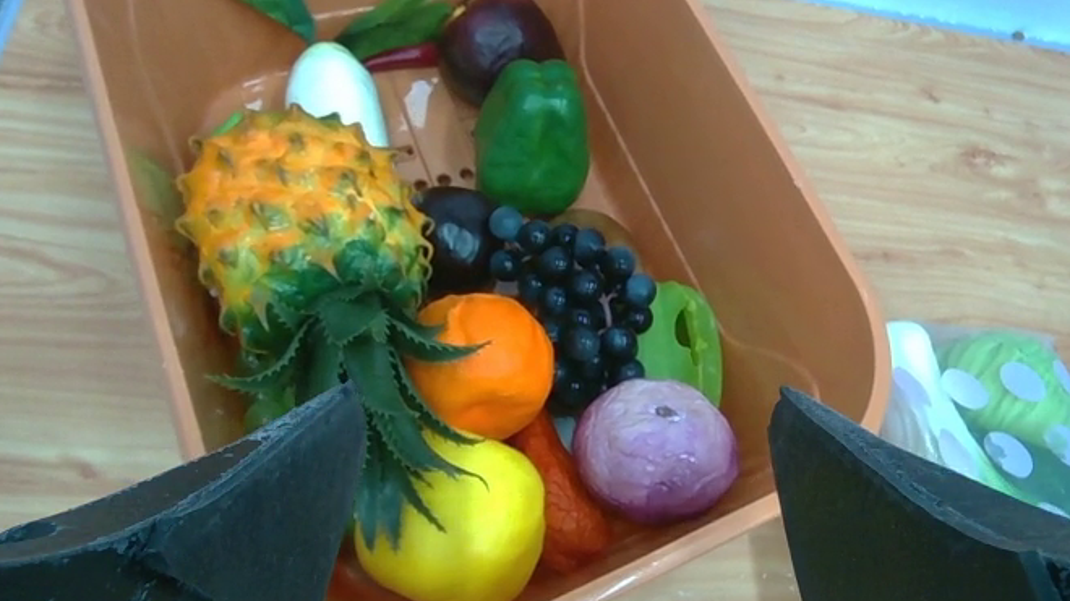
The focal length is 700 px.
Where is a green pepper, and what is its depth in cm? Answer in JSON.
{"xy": [534, 127], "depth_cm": 39.2}
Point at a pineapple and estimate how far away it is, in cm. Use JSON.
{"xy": [300, 221], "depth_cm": 26.3}
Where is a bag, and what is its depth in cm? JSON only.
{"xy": [988, 412], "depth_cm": 37.7}
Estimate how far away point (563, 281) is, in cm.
36.5
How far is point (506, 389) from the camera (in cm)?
30.4
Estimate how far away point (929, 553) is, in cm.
8.4
